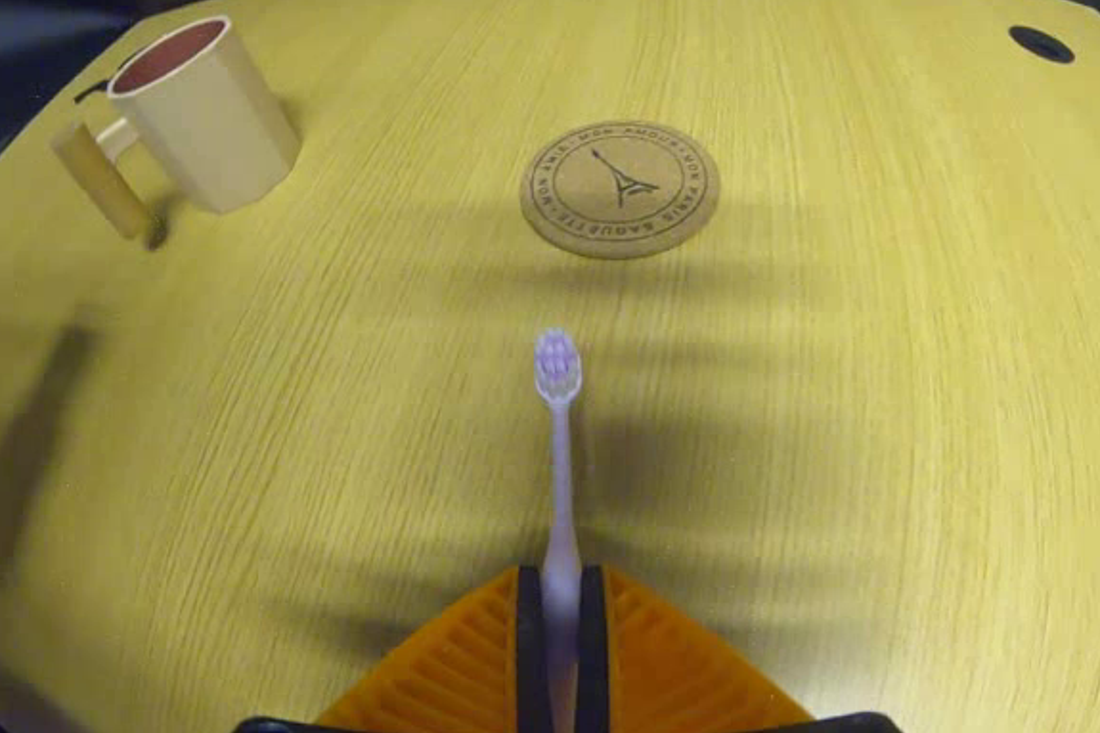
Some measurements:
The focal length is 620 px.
### Set the gripper width for the coaster: how wide is it? Reply in plain English.
A grasp on the coaster requires a jaw opening of about 89 mm.

### What is the depth value of the beige cup? Reply in plain English.
The beige cup has a depth from the camera of 239 mm.

### Please tell me the depth of the coaster as seen from the camera. Reply in plain English.
From where the picture was taken, the coaster is about 274 mm away.

